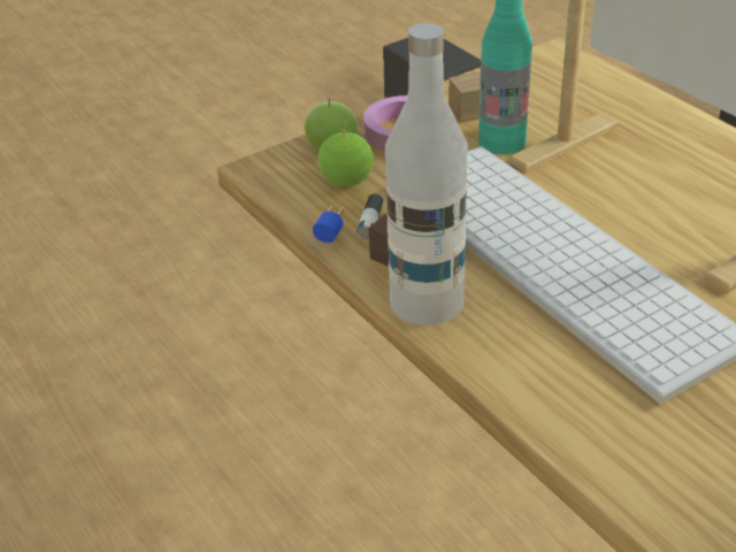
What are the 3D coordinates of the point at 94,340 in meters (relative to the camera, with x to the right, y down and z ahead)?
(-0.587, 0.140, 2.287)

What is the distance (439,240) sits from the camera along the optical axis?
3.262ft

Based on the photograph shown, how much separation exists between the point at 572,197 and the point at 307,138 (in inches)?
12.95

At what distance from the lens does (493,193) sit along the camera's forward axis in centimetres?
120.5

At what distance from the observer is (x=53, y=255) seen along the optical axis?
2529 mm

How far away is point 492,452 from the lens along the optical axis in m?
2.00

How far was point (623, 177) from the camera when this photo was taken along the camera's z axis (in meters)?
1.25

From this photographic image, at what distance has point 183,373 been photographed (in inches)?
86.53

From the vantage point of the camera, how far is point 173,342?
227.4 cm

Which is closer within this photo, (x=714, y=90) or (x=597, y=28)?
(x=714, y=90)

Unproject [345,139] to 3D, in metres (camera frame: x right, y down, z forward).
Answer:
(-0.026, -0.158, 1.225)

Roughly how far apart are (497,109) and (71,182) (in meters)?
1.77

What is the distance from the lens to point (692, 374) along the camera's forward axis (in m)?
0.97

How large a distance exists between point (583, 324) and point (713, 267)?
186mm

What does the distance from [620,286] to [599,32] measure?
294 mm

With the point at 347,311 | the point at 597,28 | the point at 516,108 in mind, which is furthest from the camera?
the point at 347,311

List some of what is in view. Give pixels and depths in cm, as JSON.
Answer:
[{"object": "bottle", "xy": [427, 192], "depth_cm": 95.8}, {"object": "battery", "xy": [369, 215], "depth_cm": 117.8}, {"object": "charger", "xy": [328, 225], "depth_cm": 115.5}, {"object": "keyboard", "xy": [596, 284], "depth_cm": 107.2}]

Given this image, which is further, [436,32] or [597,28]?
[597,28]
